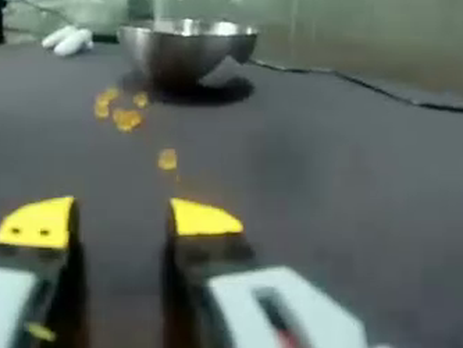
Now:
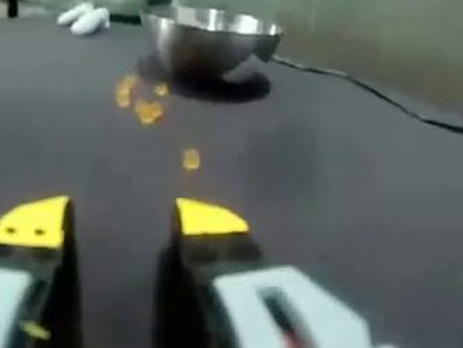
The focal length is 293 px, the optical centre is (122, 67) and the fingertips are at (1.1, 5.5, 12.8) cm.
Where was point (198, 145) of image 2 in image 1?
[176, 146]
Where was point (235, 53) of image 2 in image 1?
[211, 56]
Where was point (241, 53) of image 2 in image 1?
[216, 56]
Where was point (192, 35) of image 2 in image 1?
[168, 42]
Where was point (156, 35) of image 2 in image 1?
[133, 45]
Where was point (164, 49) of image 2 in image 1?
[143, 58]
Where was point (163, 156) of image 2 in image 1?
[144, 160]
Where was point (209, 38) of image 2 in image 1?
[184, 43]
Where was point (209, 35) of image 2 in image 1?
[184, 40]
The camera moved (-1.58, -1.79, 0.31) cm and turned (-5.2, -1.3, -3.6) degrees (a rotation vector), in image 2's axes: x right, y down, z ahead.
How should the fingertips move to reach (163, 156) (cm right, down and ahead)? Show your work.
In image 1: (144, 160)
Lens distortion: small
Corrected for the turn = (144, 160) rotated by (5.2, 1.3, 3.6) degrees = (145, 133)
Disparity in y = 133 - 156 = -23 px
Pixels from centre = 133 - 67 = 66 px
Depth = (focal length × move down - pixels from centre × move ahead) / disparity = (293 × (-1.79) - 66 × 0.31) / (-23) = (-524.47 - 20.46) / (-23) = -544.93 / (-23) = 23.7 cm
Right of the camera ≈ 3.5 cm
Down from the camera ≈ 7.5 cm
From the fingertips = (right, down, depth) - fingertips = (3.5, 7.5, 23.7) - (1.1, 5.5, 12.8) = (2.4, 2.0, 10.9) cm
If I closed now, would that point be between the fingertips? no
